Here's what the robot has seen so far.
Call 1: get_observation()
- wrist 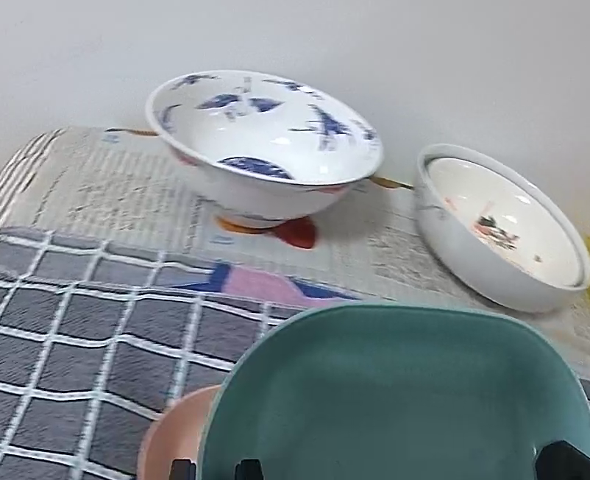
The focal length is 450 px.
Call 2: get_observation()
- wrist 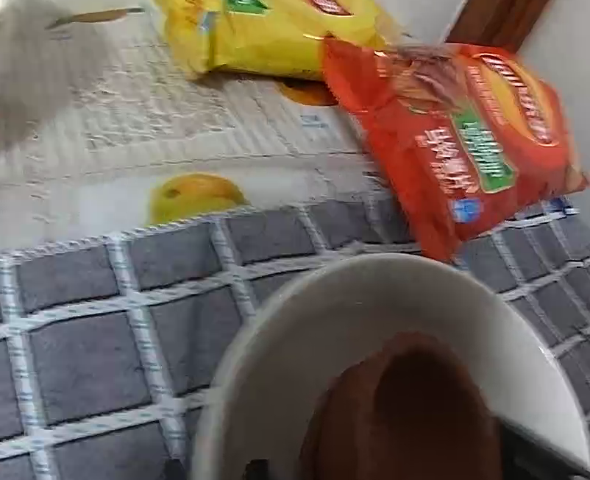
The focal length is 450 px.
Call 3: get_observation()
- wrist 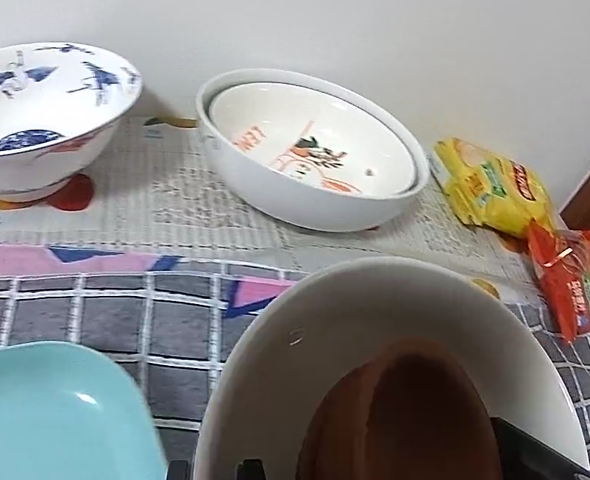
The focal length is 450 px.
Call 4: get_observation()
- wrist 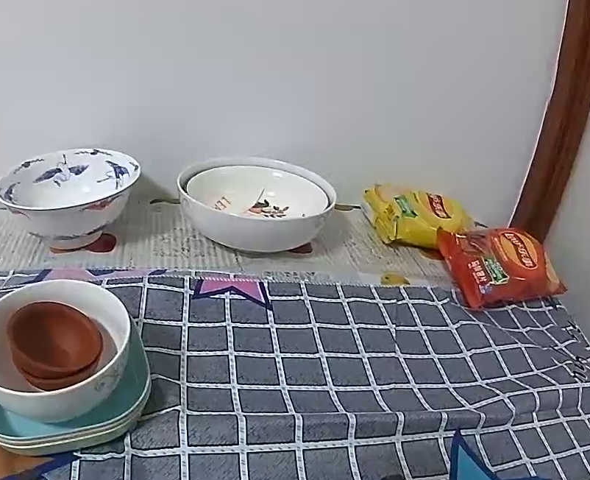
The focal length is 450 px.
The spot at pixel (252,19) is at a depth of 56.0 centimeters.
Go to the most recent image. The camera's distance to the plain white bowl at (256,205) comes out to 62.9 centimeters.
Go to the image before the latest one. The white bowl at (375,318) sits 13.3 centimeters from the camera.
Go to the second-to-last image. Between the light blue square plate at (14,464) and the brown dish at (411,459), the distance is 18.0 centimeters.
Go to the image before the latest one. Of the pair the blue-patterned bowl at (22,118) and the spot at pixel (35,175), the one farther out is the blue-patterned bowl at (22,118).
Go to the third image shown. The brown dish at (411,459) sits 11.8 centimeters from the camera.
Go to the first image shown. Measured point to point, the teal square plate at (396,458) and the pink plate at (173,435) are 11.3 centimeters apart.
